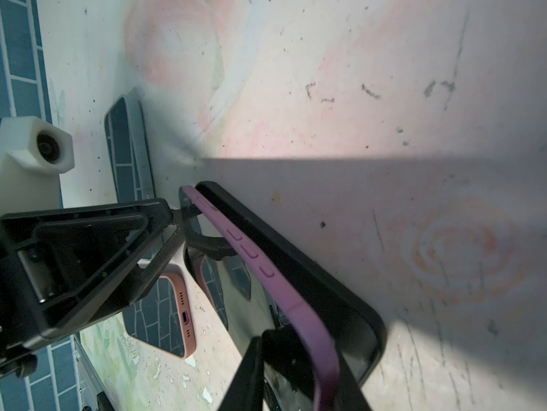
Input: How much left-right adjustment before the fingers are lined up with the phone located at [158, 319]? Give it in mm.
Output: 131 millimetres to the left
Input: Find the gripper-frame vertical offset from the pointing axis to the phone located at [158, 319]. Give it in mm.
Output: 105 millimetres down
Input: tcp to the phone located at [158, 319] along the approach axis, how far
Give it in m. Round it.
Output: 0.10 metres
